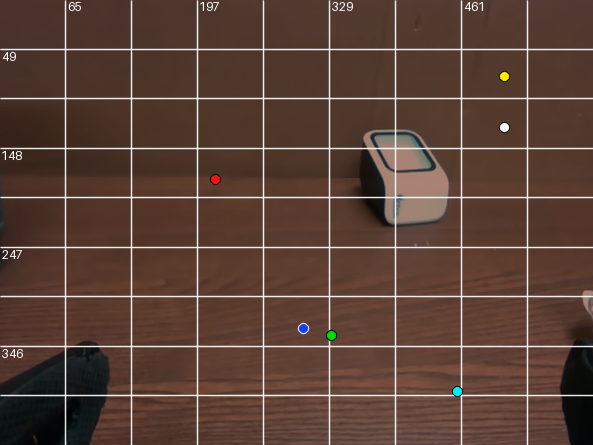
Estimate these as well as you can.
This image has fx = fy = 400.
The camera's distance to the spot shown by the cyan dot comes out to 29 cm.
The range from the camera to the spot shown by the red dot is 61 cm.
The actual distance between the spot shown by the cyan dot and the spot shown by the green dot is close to 11 cm.
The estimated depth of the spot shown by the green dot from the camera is 34 cm.
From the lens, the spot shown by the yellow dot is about 57 cm away.
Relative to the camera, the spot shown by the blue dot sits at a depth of 34 cm.
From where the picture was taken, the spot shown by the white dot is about 61 cm away.
